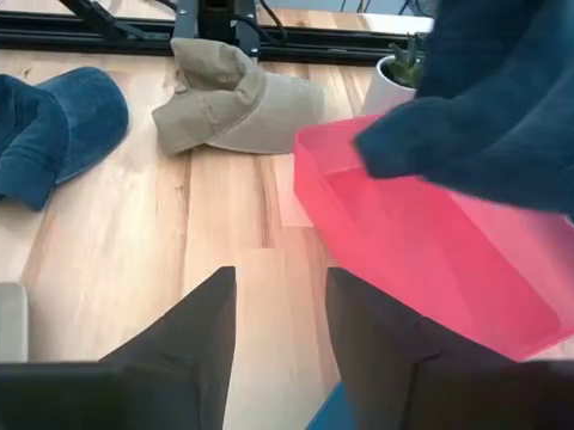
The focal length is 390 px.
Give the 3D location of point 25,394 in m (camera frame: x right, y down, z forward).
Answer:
(-0.023, 0.016, 0.032)

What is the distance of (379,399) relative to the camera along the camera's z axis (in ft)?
0.25

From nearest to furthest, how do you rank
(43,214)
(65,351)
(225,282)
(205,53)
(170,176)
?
(225,282) → (65,351) → (43,214) → (170,176) → (205,53)

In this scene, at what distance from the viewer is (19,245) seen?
1.067ft

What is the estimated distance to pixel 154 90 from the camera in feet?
1.63

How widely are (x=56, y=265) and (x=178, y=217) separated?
116 mm

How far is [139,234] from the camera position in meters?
0.35

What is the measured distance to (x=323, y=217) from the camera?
0.37 m

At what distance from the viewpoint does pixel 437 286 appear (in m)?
0.36

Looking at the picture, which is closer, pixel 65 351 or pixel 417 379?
pixel 417 379

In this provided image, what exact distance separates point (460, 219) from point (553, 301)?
0.11 m

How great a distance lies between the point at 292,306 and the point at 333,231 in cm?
7.7

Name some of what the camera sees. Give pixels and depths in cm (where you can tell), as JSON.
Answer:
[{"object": "pink bin", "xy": [443, 269], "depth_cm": 37.8}, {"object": "hanging cap", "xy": [526, 108]}]

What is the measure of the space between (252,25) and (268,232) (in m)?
0.35

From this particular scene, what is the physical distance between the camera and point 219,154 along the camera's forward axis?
0.44 metres

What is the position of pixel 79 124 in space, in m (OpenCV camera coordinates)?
(-0.218, -0.095, 0.387)

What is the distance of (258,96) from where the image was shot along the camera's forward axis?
0.43 meters
